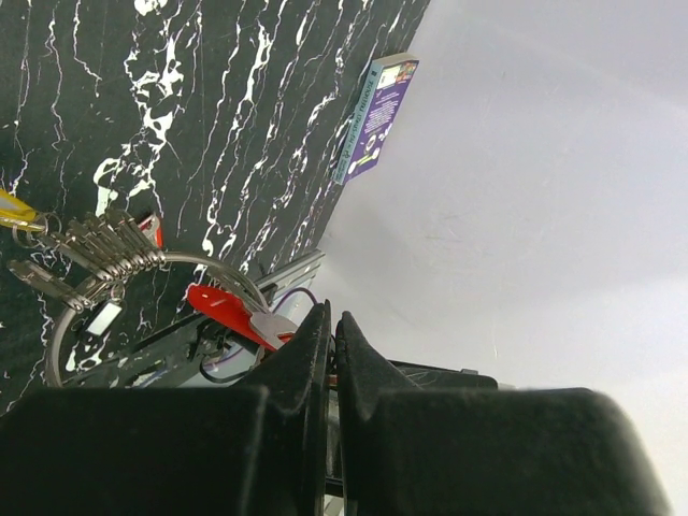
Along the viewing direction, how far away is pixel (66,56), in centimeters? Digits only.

22.1

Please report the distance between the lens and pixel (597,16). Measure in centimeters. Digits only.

61.8

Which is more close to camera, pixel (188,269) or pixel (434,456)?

pixel (434,456)

